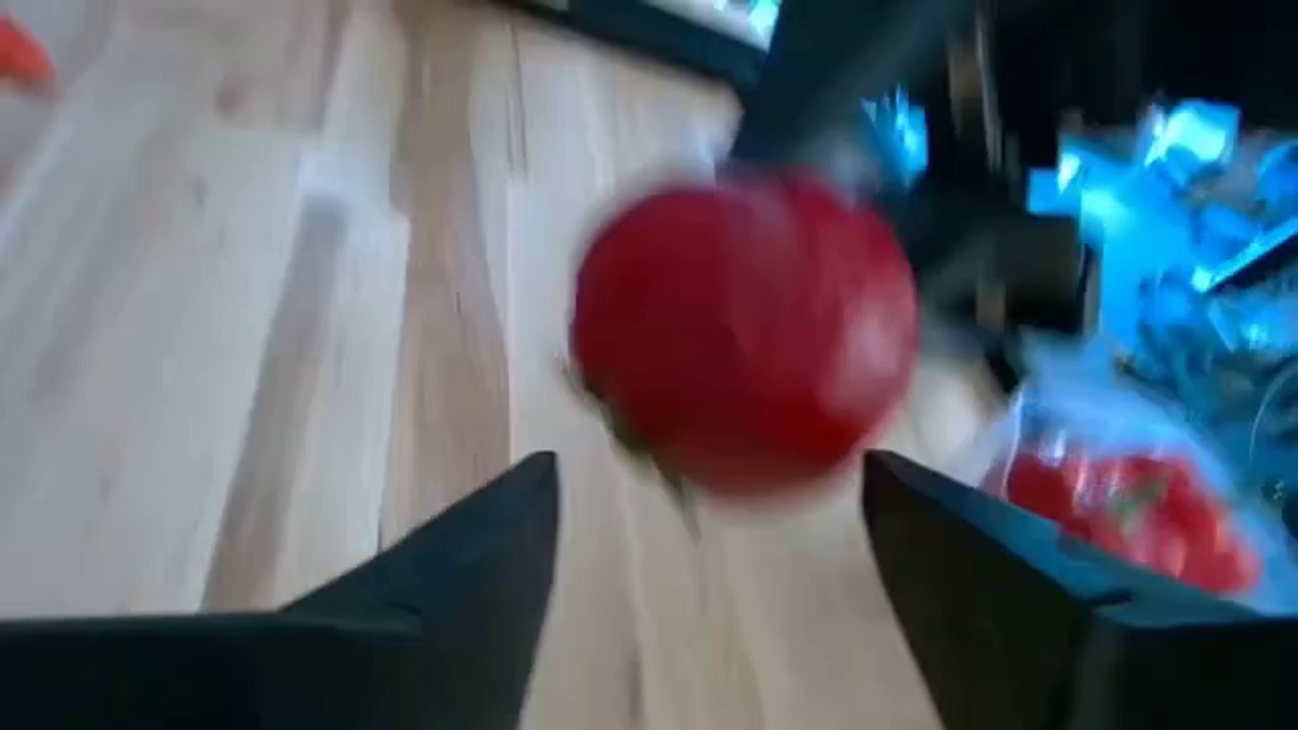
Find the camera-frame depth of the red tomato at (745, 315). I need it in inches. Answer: 3.8 inches
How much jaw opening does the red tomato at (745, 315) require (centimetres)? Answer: 5.5 centimetres
